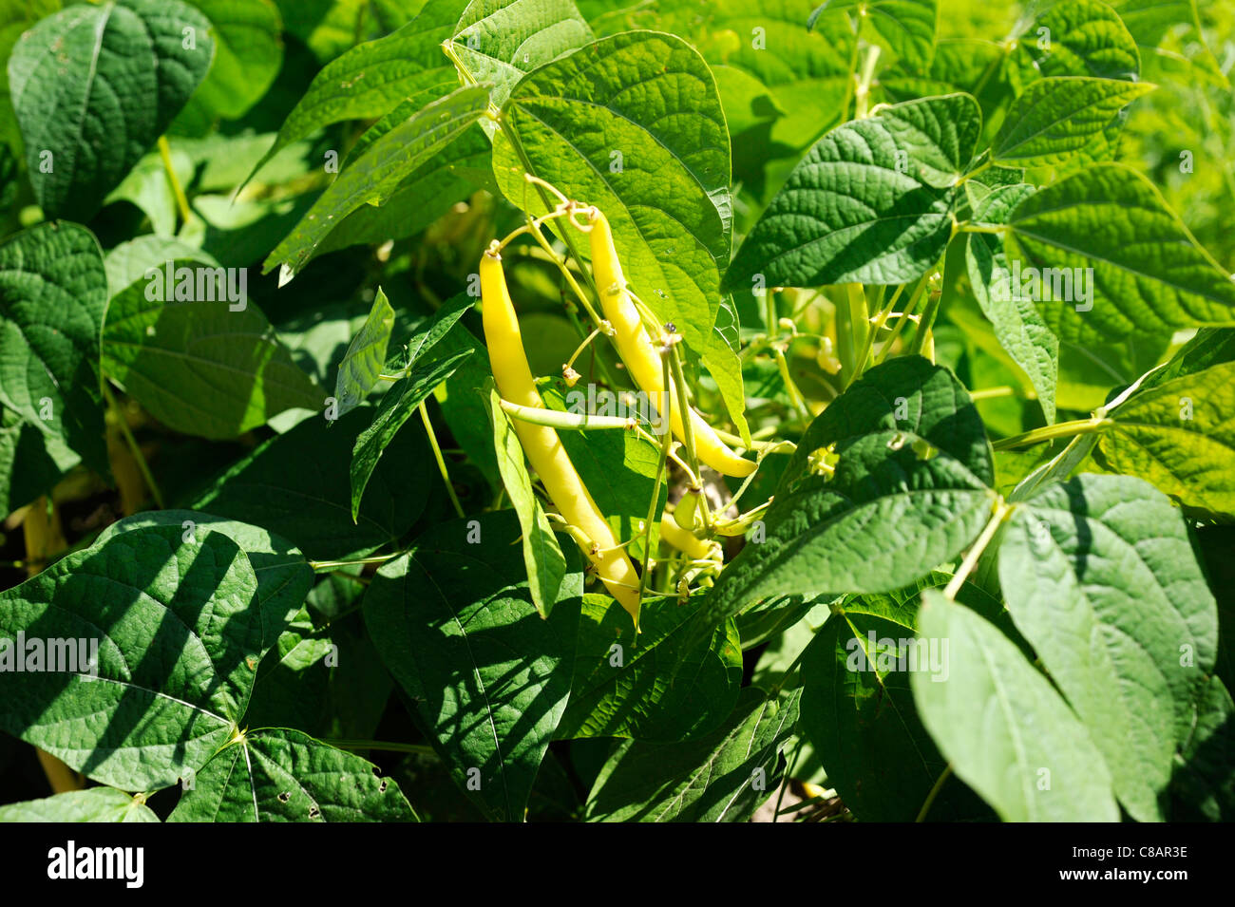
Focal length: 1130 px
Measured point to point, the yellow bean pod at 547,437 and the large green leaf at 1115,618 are 17 centimeters apart.
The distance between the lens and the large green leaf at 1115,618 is 30 centimeters.
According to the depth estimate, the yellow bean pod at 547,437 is 36 centimeters from the camera.
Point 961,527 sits 30 centimeters from the camera.
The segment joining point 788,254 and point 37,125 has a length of 32 centimeters.
